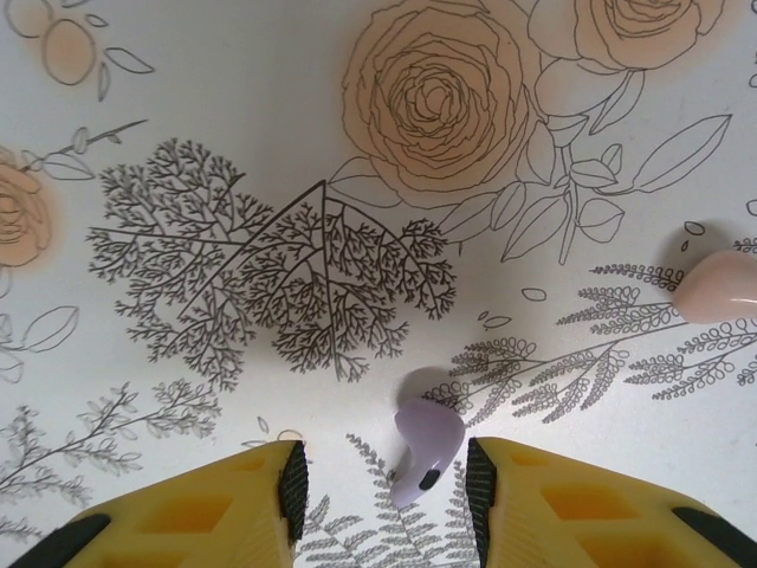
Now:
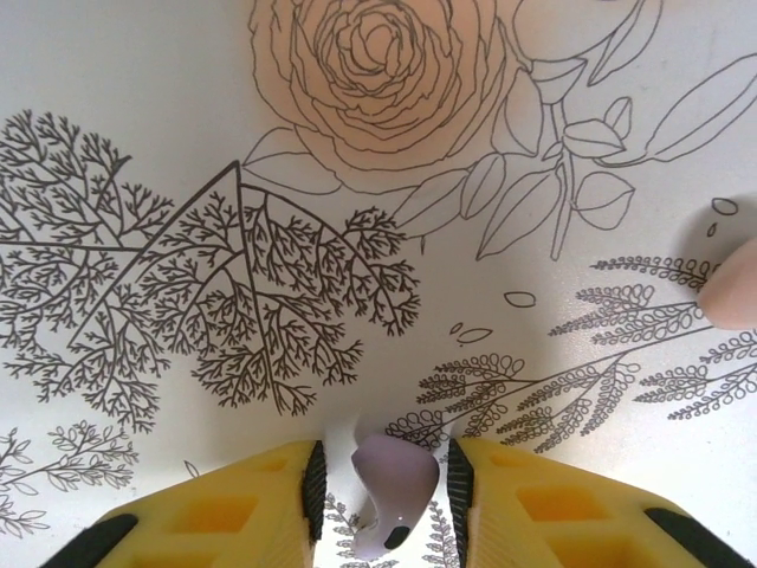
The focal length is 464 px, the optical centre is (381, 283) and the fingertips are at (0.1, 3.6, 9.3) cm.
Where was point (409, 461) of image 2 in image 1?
[440, 423]
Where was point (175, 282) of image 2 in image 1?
[267, 270]
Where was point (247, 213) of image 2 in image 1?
[328, 219]
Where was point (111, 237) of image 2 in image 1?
[223, 233]
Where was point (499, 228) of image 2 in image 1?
[519, 238]
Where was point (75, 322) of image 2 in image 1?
[186, 298]
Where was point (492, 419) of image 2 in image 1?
[509, 392]
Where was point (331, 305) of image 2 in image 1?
[387, 293]
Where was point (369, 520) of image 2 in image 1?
[405, 471]
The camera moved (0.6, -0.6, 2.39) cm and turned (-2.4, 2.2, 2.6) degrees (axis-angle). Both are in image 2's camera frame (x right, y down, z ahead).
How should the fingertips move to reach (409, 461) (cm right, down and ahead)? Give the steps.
In image 1: (440, 423)
Lens distortion: small
Without the rotation = (440, 423) rotated by (2.4, -2.2, -2.6) degrees = (427, 399)
Shift in y = 399 − 461 = -62 px
Pixels from centre = 399 − 283 = 116 px
Depth = (focal length × move down − pixels from centre × move ahead) ÷ shift = (464 × (-0.6) − 116 × 2.39) ÷ (-62) = (-278.4 − 277.24) ÷ (-62) = -555.64 ÷ (-62) = 9.0 cm
Right of the camera = (x − centre x) × depth ÷ focal length = (409 − 381) × 9.0 ÷ 464 = 0.5 cm
Down from the camera = (y − centre y) × depth ÷ focal length = (461 − 283) × 9.0 ÷ 464 = 3.5 cm
From the fingertips = (right, down, depth) − fingertips = (0.5, 3.5, 9.0) − (0.1, 3.6, 9.3) = (0.4, -0.1, -0.3) cm
Between the fingers? yes
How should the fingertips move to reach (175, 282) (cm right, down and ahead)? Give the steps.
In image 1: (267, 270)
Lens distortion: small
Without the rotation = (267, 270) rotated by (2.4, -2.2, -2.6) degrees = (247, 256)
Shift in x = 247 − 175 = 72 px
Pixels from centre = 247 − 381 = -134 px
Depth = (focal length × move right − pixels from centre × move ahead) ÷ shift = (464 × 0.6 − (-134) × 2.39) ÷ 72 = (278.4 − (-320.26)) ÷ 72 = 598.66 ÷ 72 = 8.3 cm
Right of the camera = (x − centre x) × depth ÷ focal length = (175 − 381) × 8.3 ÷ 464 = -3.7 cm
Down from the camera = (y − centre y) × depth ÷ focal length = (282 − 283) × 8.3 ÷ 464 = 0.0 cm
From the fingertips = (right, down, depth) − fingertips = (-3.7, 0.0, 8.3) − (0.1, 3.6, 9.3) = (-3.8, -3.6, -1.0) cm
Between the fingers? no
